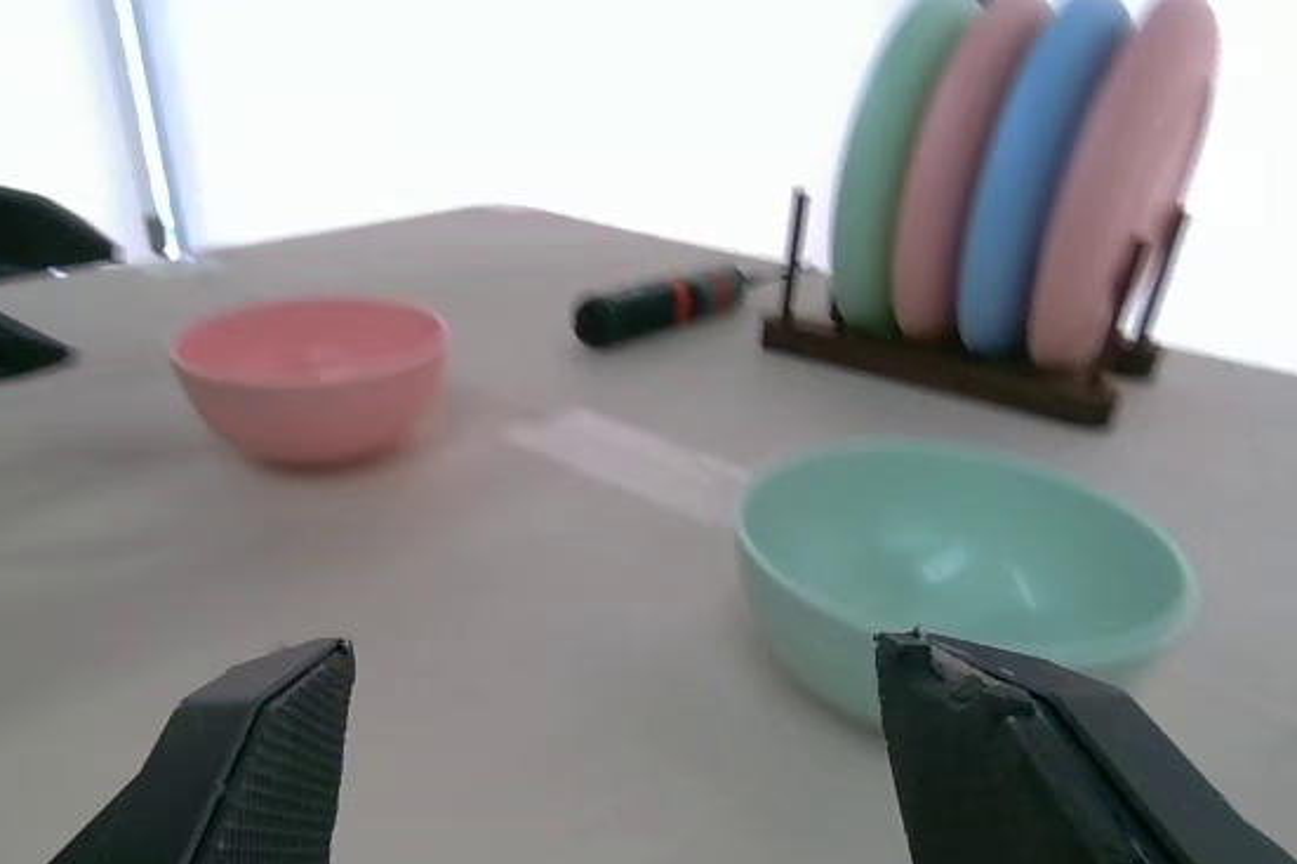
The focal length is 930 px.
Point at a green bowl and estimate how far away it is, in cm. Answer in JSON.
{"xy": [959, 566], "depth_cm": 32.7}
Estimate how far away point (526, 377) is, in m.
0.548
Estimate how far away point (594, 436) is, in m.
0.471
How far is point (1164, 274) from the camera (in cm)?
51.4
